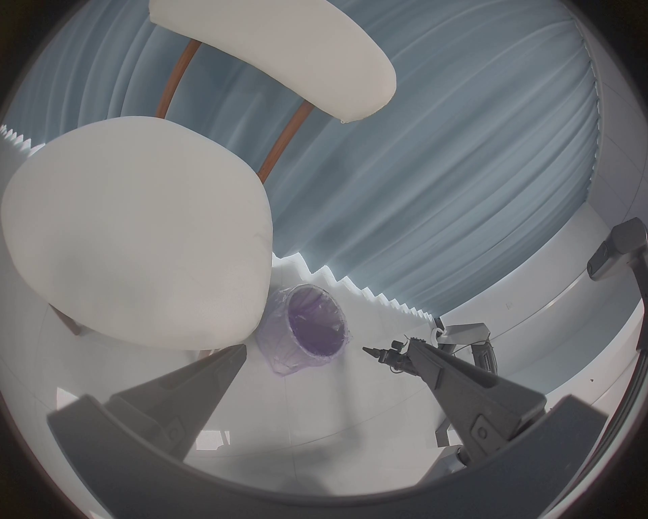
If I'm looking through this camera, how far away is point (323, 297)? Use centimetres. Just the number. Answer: 57.4
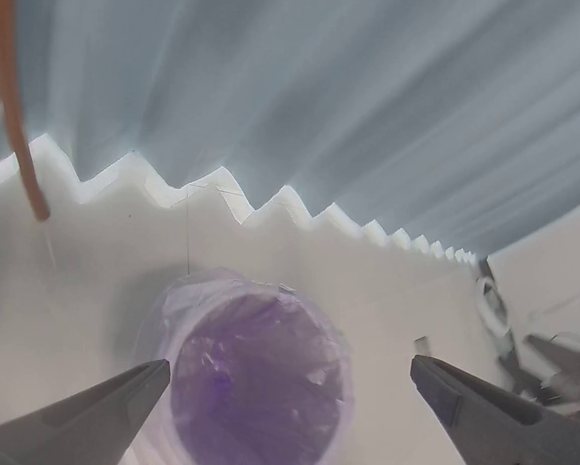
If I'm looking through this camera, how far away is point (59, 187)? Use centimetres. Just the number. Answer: 38.5
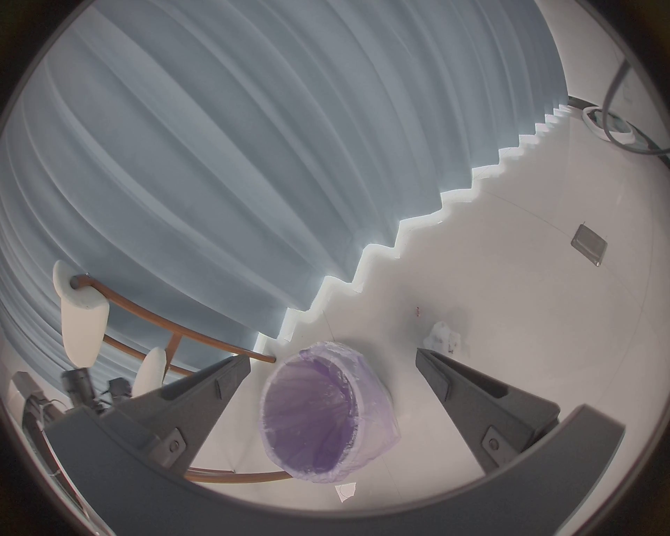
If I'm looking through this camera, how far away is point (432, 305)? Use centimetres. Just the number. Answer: 47.2
